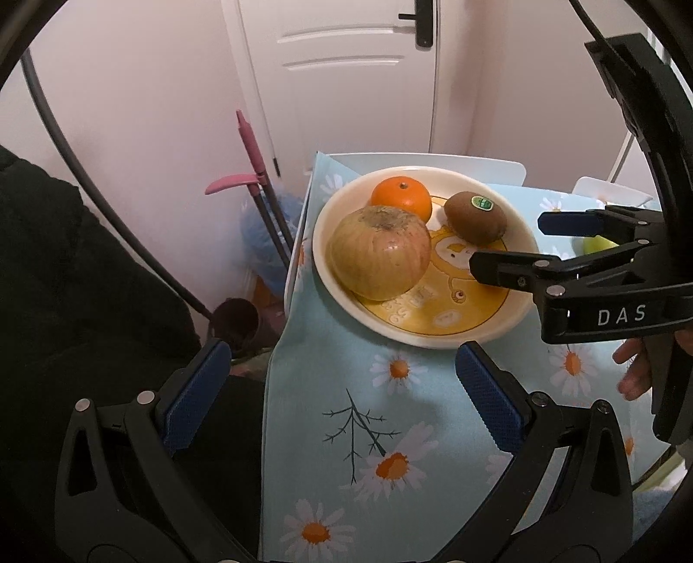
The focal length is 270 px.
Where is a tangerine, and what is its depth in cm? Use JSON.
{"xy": [403, 192], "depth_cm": 22.2}
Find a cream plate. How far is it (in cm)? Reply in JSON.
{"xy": [448, 309], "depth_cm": 19.9}
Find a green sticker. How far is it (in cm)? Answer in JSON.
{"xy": [480, 202], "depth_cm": 21.7}
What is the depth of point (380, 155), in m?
0.284
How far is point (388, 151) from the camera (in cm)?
117.4
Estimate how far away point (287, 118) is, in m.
1.042
